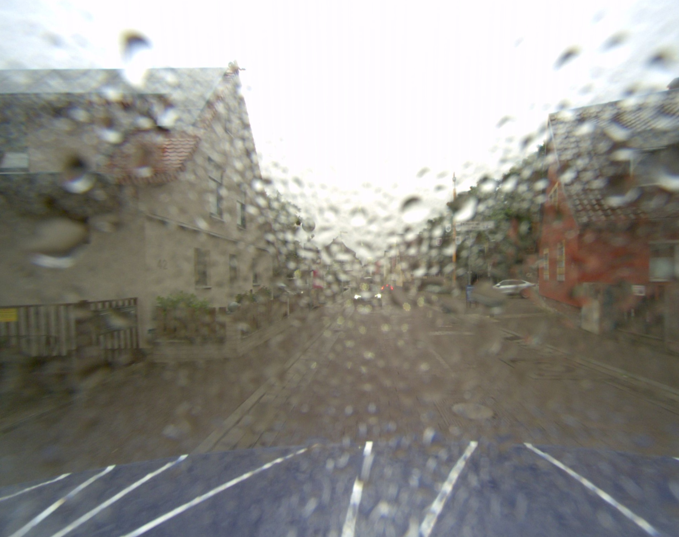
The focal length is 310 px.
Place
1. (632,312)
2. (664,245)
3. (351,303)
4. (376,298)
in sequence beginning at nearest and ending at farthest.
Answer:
(632,312) → (664,245) → (376,298) → (351,303)

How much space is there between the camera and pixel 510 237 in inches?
1174

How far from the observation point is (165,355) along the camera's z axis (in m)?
6.19

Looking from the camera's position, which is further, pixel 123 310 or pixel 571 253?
pixel 571 253

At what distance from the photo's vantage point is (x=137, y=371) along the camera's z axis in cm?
618

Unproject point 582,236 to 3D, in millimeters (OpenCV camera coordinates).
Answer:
(6638, -881, 7818)

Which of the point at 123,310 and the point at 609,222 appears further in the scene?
the point at 609,222

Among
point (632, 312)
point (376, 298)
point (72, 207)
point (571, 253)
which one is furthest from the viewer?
point (376, 298)

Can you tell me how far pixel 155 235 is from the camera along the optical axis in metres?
6.70

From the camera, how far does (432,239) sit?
34959 millimetres

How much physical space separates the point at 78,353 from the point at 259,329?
3209 mm

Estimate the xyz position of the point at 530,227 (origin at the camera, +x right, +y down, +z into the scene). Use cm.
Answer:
(1819, -389, 2777)

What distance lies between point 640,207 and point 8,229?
14190 millimetres

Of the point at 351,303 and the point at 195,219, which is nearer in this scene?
the point at 195,219

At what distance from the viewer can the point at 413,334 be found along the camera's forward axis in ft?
32.5

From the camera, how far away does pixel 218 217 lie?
972 cm

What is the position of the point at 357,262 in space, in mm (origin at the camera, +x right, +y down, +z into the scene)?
(3560, -988, 55558)

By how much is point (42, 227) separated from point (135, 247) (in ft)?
5.63

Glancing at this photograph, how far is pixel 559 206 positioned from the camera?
34.9ft

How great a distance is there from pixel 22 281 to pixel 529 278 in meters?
32.8

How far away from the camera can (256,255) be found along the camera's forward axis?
12.4m

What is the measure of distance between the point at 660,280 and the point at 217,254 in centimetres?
1223

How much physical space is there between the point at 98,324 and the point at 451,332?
29.8ft
